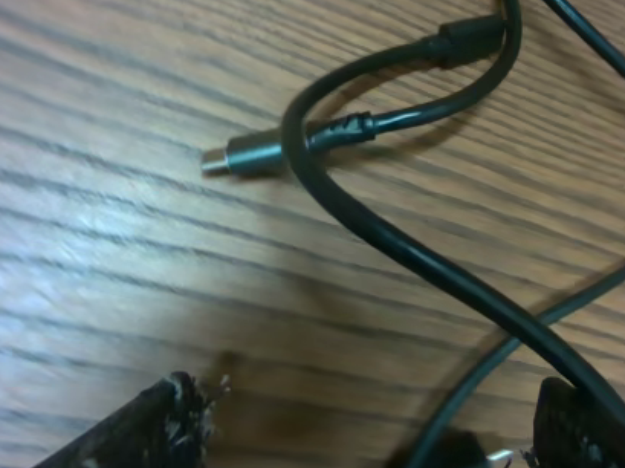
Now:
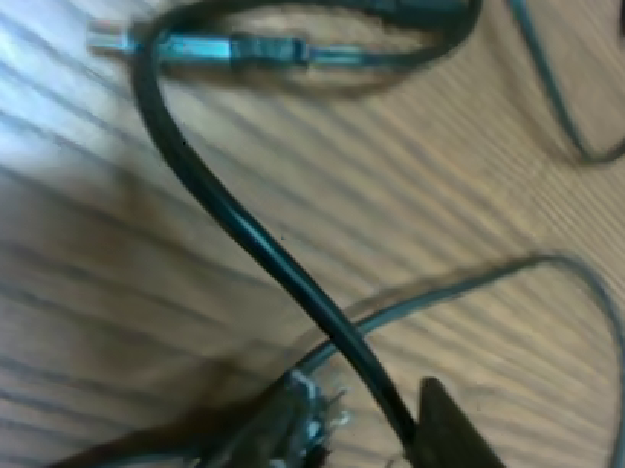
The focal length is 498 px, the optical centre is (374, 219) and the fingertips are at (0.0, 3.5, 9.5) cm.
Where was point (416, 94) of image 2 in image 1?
[492, 115]
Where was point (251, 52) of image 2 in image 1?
[324, 136]
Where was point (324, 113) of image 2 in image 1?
[408, 165]
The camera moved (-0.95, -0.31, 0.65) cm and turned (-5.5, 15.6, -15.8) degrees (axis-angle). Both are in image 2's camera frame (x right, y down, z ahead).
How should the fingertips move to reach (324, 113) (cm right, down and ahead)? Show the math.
Same point in image 1: (408, 165)
Lens distortion: small
With the camera's turn undone = (408, 165) rotated by (5.5, -15.6, 15.8) degrees = (293, 108)
Parallax in x = 293 - 324 = -31 px
Pixels from centre = 293 - 374 = -81 px
Depth = (focal length * move right - pixels from centre * move ahead) / parallax = (498 * (-0.95) - (-81) * 0.65) / (-31) = (-473.1 - (-52.65)) / (-31) = -420.45 / (-31) = 13.6 cm
Right of the camera = (x - centre x) * depth / focal length = (324 - 374) * 13.6 / 498 = -1.4 cm
Down from the camera = (y - centre y) * depth / focal length = (113 - 219) * 13.6 / 498 = -2.9 cm
From the fingertips = (right, down, depth) - fingertips = (-1.4, -2.9, 13.6) - (0.0, 3.5, 9.5) = (-1.4, -6.4, 4.1) cm
Between the fingers? no
